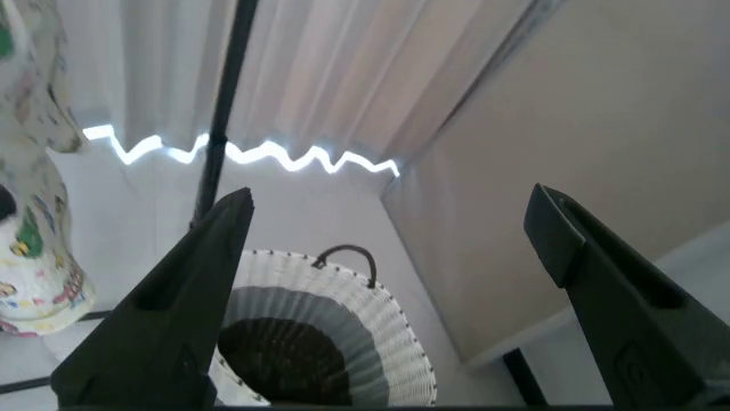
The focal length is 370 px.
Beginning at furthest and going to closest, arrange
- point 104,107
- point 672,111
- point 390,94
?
point 390,94 > point 104,107 > point 672,111

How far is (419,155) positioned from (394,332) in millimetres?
904

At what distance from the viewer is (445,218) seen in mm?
1451

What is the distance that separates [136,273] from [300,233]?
0.552 meters

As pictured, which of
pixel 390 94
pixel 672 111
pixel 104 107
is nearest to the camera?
pixel 672 111

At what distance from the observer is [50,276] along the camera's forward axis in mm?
357

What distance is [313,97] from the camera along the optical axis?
131.4cm

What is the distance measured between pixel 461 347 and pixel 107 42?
148.8 centimetres

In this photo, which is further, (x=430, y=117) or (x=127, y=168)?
(x=430, y=117)

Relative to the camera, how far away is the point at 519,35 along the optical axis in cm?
126.8

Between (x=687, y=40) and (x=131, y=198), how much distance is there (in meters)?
1.596

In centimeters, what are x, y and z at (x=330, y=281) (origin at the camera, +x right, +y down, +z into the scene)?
(-7.8, 18.8, 88.2)

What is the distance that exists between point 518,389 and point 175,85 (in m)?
1.658

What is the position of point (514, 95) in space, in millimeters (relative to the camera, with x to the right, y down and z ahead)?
(513, -361, 1240)

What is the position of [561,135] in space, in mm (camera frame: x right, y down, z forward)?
(596, -201, 1100)

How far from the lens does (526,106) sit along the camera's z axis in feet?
3.944

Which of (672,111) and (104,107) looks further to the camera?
(104,107)

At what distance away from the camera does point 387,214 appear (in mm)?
1682

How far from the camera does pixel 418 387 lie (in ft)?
2.578

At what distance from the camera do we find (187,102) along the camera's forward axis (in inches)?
46.79

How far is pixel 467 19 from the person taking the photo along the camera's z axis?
1.240 meters

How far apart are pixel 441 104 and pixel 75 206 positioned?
1.347 metres
